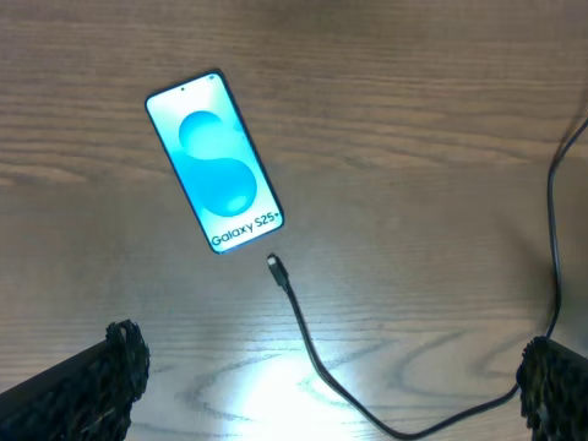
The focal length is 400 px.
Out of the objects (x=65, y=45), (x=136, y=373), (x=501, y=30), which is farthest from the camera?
(x=501, y=30)

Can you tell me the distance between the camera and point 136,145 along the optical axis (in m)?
0.379

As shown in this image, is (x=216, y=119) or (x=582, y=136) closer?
(x=216, y=119)

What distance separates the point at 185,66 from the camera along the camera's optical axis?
0.378 m

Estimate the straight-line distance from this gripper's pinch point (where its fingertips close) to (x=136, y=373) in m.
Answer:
0.048

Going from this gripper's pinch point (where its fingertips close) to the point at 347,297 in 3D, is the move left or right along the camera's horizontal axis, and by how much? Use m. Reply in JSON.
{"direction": "right", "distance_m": 0.046}

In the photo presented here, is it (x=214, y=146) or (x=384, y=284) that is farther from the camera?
(x=384, y=284)

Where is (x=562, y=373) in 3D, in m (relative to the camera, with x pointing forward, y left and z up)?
(0.076, -0.055, -0.032)

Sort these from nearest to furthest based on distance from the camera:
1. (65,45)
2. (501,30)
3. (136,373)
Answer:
(136,373) → (65,45) → (501,30)

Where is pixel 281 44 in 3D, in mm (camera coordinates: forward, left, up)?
(383, 12, 168)

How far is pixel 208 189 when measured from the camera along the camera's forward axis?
377mm

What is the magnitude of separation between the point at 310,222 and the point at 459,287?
175mm

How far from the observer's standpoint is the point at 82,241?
0.381m

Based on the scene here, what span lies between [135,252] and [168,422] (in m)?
0.168

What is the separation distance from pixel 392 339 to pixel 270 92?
278 mm

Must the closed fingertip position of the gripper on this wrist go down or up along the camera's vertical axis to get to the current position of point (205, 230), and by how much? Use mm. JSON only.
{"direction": "up", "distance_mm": 24}

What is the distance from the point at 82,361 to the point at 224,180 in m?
0.301

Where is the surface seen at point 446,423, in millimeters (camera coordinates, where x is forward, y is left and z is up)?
(416, -166, -221)

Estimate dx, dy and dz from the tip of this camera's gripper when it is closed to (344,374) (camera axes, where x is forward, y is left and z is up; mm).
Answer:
(312, -44, -125)

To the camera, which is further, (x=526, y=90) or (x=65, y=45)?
(x=526, y=90)

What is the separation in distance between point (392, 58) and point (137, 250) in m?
0.309

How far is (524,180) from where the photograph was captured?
40.9 cm

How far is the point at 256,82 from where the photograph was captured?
38.4 centimetres

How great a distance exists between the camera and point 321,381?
15.97 inches

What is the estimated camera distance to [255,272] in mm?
394

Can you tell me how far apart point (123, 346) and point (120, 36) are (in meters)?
0.358

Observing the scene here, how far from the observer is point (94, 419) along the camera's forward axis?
87 millimetres
